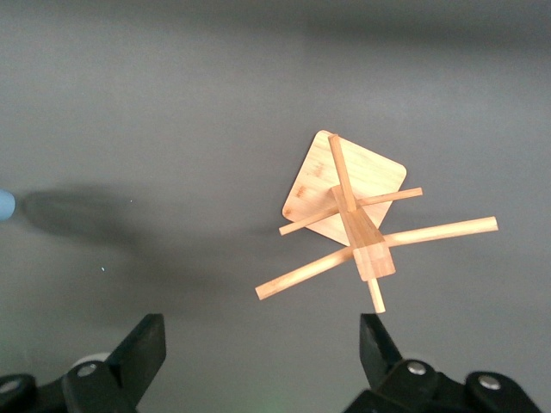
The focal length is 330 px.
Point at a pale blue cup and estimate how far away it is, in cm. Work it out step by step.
Pixel: (6, 198)
Opposite edges: (7, 192), (7, 218)
Apparent size = 218 − 192 = 26 px
True size ≈ 5.0 cm
Depth = focal length × true size / apparent size = 330 × 5.0 / 26 = 63.5 cm
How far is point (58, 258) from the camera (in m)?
0.647
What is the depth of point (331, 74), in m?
0.538
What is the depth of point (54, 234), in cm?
63.9
